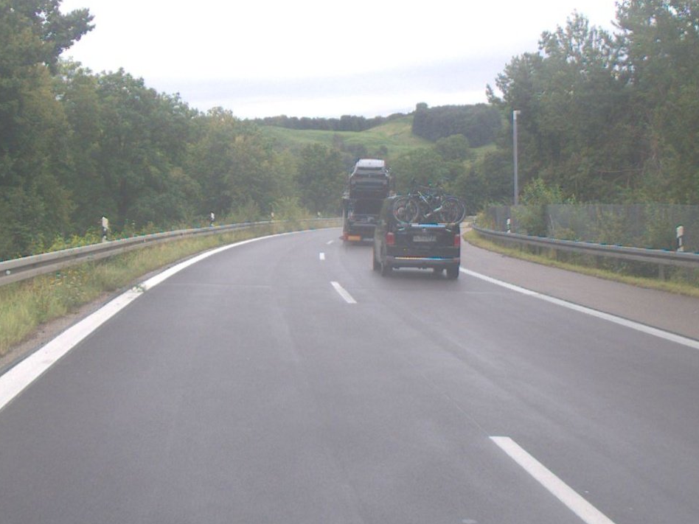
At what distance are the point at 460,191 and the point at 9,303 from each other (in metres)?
14.0

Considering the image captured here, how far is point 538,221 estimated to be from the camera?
4695 centimetres

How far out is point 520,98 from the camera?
70.3m

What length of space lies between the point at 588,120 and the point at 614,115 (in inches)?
135

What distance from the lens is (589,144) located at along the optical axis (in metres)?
58.8

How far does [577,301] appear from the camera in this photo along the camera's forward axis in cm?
2295

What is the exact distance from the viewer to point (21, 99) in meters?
28.1

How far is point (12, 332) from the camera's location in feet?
42.2

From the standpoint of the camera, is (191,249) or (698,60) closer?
(698,60)

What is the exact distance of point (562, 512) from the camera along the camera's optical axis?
6.45 metres

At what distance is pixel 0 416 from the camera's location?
8.67 metres

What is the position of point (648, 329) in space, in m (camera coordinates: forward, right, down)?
(17.60, 4.28, 0.91)

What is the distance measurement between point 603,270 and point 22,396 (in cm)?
2666

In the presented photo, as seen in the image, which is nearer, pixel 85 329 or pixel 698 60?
pixel 85 329

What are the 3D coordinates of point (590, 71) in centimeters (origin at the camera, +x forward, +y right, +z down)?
(5544, 1102, -839)

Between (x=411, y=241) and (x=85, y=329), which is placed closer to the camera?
(x=85, y=329)

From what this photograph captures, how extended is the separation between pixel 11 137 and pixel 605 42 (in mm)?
34001

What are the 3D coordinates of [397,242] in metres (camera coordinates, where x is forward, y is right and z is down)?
(27.56, 1.08, -0.45)

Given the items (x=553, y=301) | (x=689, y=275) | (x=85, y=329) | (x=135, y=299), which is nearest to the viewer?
(x=85, y=329)

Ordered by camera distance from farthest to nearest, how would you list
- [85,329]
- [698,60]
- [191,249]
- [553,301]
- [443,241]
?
[191,249]
[698,60]
[443,241]
[553,301]
[85,329]

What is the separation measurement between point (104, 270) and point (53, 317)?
5921 mm

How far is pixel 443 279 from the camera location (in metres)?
28.4

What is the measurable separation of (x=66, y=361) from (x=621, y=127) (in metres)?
48.6
